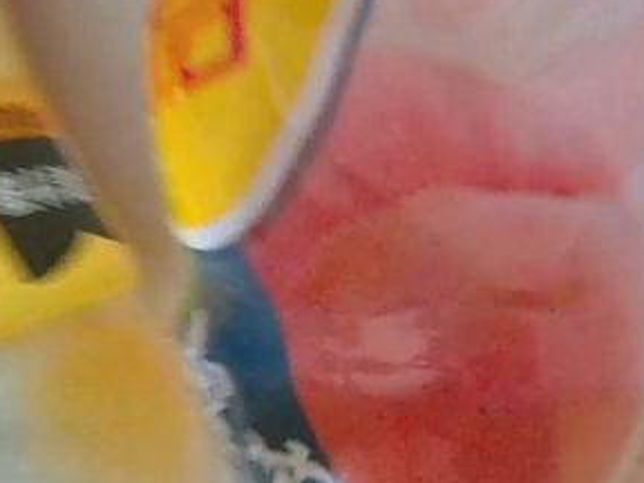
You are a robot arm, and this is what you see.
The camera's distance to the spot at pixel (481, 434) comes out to 71 mm.
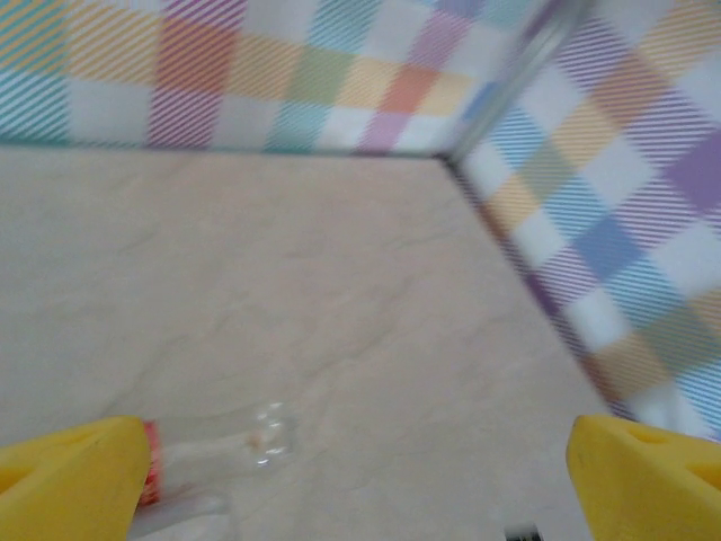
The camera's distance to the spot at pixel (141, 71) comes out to 508 mm.
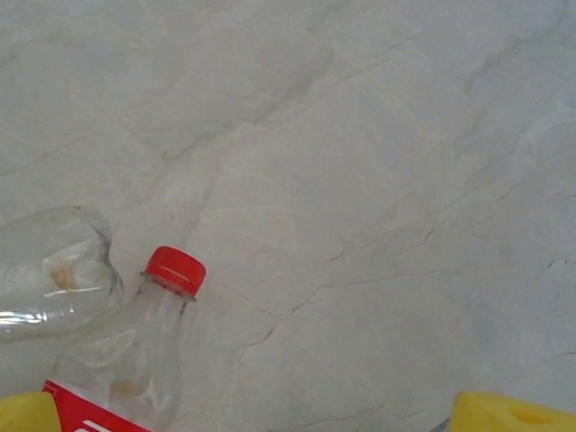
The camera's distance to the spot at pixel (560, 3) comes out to 488 mm.
